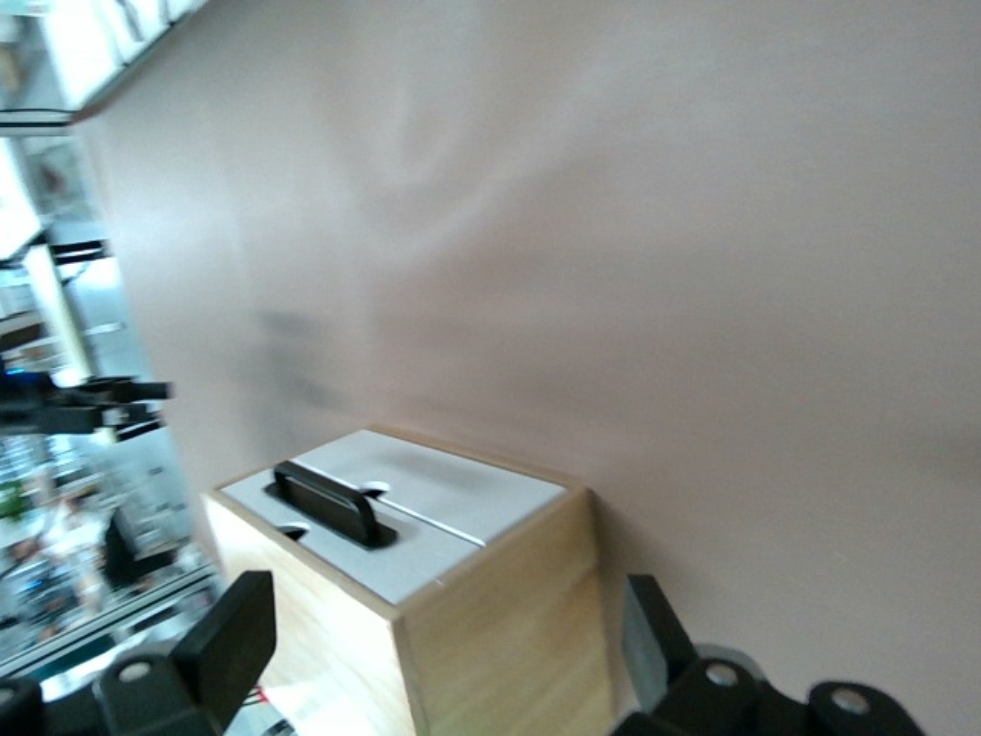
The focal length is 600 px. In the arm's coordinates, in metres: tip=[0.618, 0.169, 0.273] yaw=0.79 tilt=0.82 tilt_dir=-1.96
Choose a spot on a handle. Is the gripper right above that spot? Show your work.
Handle: at (331, 503)
Where the gripper would land: (800, 342)
Gap right in the picture ≈ -0.285 m
Gap up in the picture ≈ -0.171 m
Picture right, in the arm's axes = (cos(yaw), sin(yaw)) = (cos(0.79), sin(0.79)) = (0.704, 0.710)
Picture up, in the arm's axes = (-sin(yaw), cos(yaw)) = (-0.710, 0.704)
Move = gap right * picture right + gap up * picture up = -0.285 * (0.704, 0.710) + (-0.171) * (-0.710, 0.704) = (-0.079, -0.323) m
Target = tip + move = (0.618, 0.169) + (-0.079, -0.323) = (0.539, -0.154) m
Length of the move = sqrt((-0.079)^2 + (-0.323)^2) = 0.333 m
Lined up (within 0.02 m)? 0.333 >= 0.02, so no
